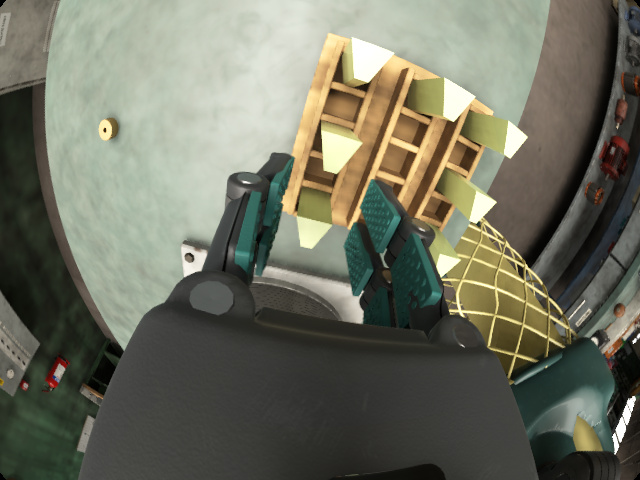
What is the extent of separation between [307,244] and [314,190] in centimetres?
5.8

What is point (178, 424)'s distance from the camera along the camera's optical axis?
1.9cm

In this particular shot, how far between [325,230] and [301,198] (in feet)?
0.122

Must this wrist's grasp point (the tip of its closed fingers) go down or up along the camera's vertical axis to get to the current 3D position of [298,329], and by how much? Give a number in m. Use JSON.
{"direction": "down", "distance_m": 0.028}

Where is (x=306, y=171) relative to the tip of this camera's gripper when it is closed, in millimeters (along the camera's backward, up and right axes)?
(-91, 54, -14)

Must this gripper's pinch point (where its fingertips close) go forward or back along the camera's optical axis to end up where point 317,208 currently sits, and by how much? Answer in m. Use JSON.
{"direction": "forward", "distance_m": 0.052}

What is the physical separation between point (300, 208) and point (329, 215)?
22 mm

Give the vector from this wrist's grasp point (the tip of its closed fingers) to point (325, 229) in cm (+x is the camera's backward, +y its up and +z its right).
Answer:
(-3.9, -0.4, 0.3)

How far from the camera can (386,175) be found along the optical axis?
0.199 m

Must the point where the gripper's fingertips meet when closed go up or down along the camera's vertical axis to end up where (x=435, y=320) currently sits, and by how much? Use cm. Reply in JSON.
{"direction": "down", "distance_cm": 3.4}

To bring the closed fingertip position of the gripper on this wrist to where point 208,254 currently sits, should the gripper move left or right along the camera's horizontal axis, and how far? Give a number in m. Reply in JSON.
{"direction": "left", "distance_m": 0.029}

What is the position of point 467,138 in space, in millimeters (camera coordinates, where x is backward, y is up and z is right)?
(-180, 95, 139)

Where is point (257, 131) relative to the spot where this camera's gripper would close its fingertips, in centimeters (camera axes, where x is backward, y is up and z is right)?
(-7.6, 9.1, -6.0)

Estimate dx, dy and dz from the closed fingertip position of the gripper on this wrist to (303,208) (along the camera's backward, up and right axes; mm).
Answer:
(-45, 12, -13)

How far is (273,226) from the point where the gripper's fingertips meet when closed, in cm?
2.7

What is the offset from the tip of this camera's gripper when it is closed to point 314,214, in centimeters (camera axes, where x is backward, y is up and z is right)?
(-4.2, 0.7, -0.5)

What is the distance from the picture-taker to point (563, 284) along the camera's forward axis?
1605 millimetres

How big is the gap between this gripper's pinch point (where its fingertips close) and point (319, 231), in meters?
0.040

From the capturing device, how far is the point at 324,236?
27.1 cm

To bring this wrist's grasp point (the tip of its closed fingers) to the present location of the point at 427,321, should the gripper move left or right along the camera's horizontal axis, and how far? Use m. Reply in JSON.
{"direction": "right", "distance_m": 0.028}
